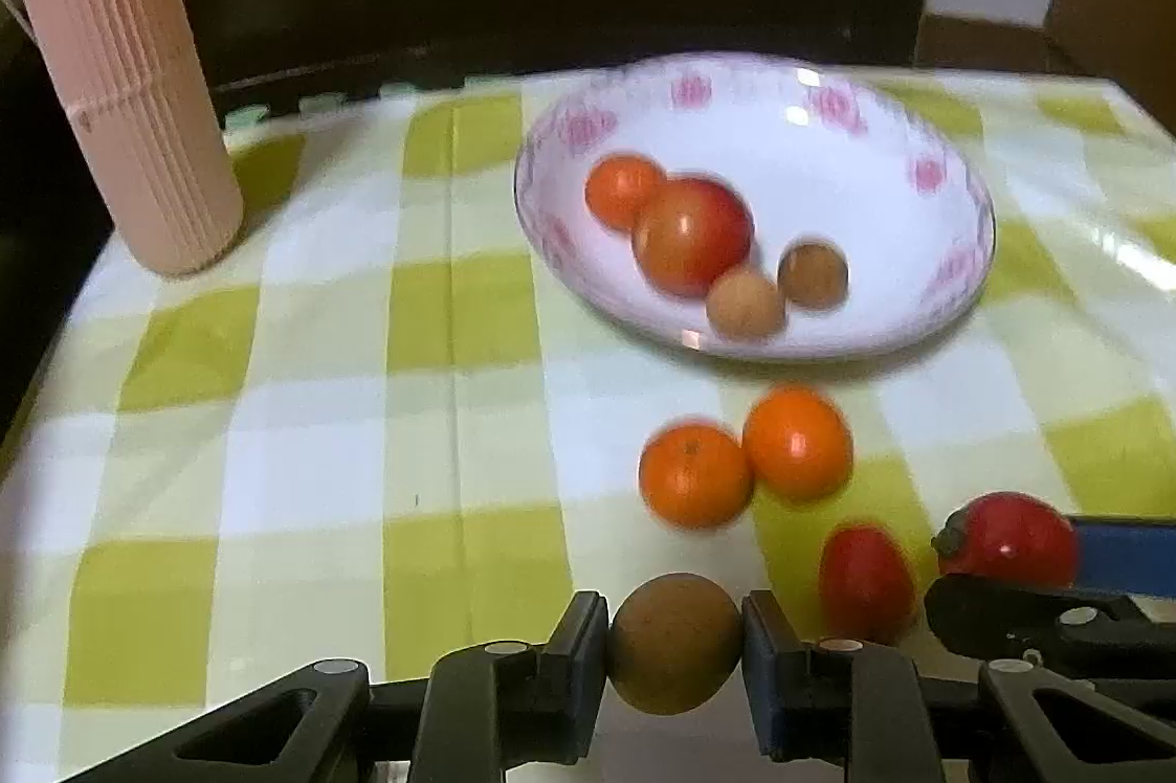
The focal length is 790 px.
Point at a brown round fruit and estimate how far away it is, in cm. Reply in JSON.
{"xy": [674, 640], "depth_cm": 14.5}
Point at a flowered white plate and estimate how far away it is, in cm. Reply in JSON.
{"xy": [826, 158], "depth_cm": 33.2}
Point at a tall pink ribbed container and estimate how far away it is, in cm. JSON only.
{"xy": [146, 177], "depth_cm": 23.6}
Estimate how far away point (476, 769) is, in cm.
7.5
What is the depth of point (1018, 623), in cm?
14.7
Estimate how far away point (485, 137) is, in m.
0.337
